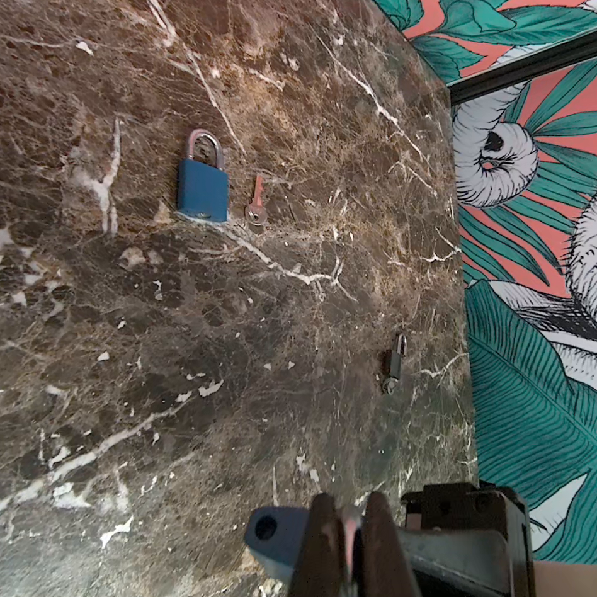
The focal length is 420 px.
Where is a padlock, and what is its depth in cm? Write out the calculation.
Position in the image: (201, 180)
Endpoints: (179, 173), (227, 176)
Apparent span = sqrt((227 - 179)^2 + (176 - 173)^2) = 48 px
Physical span ≈ 3.4 cm
Distance from the camera = focal length * physical span / apparent span = 420 * 3.4 / 48 = 29.8 cm
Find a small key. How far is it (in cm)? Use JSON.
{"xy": [255, 214], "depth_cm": 36.1}
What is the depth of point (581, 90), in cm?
76.6
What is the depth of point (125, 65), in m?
0.281
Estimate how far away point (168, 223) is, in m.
0.295
